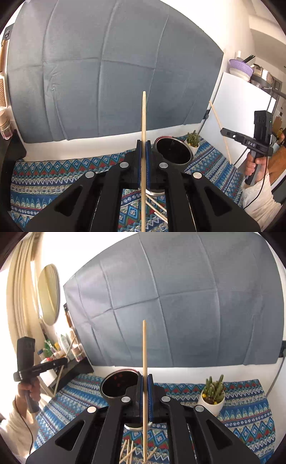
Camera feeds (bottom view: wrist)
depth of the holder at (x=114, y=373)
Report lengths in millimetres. 287
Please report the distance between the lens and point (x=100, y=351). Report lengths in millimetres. 624
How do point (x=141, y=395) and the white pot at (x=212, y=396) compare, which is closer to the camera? point (x=141, y=395)
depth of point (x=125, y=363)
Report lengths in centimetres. 59
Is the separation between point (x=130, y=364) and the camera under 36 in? yes
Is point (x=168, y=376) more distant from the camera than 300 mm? yes
